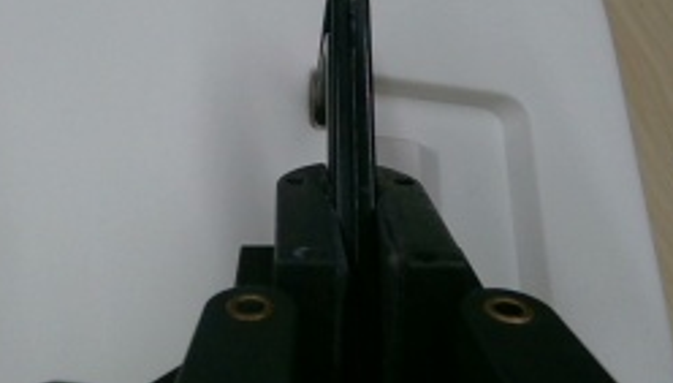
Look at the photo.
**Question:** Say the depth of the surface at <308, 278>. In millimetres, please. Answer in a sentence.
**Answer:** The depth of the surface at <308, 278> is 75 mm.

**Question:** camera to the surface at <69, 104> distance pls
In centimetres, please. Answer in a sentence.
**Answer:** Seen from the camera, the surface at <69, 104> lies at a depth of 12.7 cm.

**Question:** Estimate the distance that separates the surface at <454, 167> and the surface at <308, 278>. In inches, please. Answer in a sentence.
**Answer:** A straight line from the surface at <454, 167> to the surface at <308, 278> would be 3.8 in long.

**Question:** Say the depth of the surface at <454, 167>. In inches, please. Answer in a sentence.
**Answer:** Looking through the camera, the surface at <454, 167> is about 6.5 in away.

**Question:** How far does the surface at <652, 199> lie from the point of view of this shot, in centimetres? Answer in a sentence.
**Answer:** From the lens, the surface at <652, 199> is about 40.2 cm away.

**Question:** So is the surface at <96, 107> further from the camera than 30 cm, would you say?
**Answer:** no

